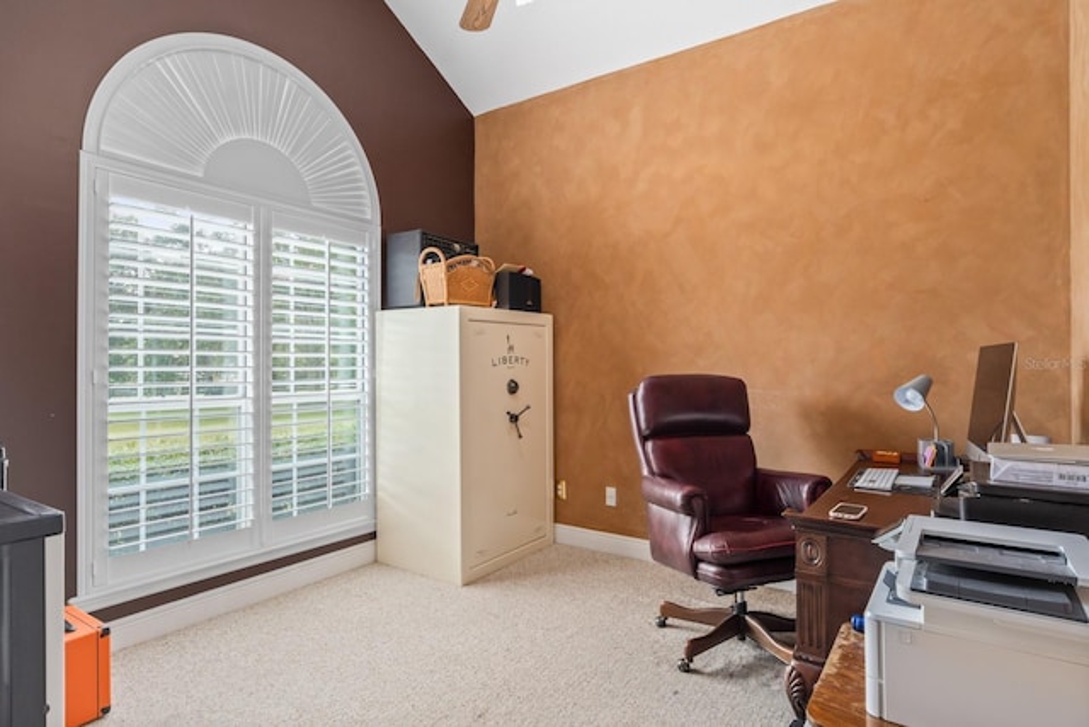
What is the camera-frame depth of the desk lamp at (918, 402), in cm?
239.1
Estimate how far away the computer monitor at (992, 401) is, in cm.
190.6
